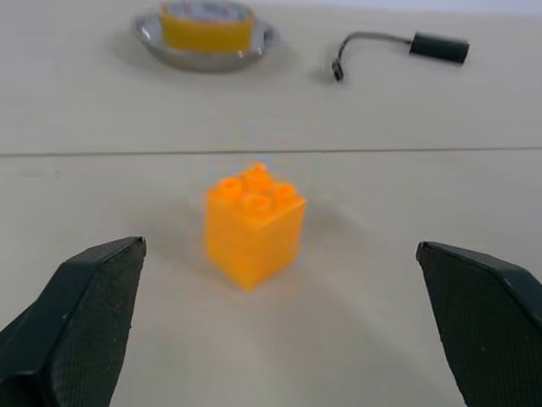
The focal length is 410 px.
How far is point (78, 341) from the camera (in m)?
0.065
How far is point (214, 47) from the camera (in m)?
0.401
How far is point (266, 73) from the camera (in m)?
0.394
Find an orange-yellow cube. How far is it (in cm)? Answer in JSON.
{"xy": [256, 210], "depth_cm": 18.1}
